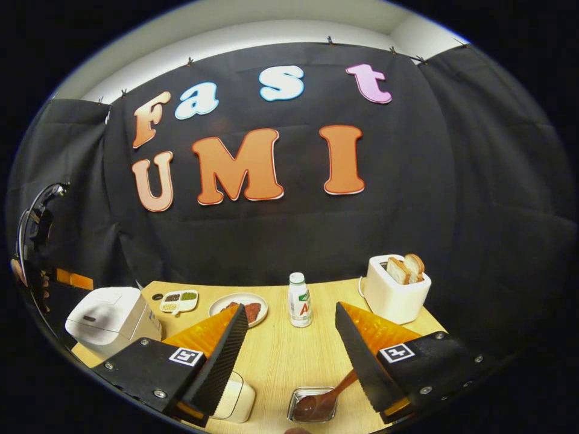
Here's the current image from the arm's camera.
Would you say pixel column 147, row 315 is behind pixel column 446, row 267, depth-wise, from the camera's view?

nope

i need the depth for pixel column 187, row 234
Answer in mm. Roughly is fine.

821 mm

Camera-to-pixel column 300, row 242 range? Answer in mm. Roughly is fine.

789 mm

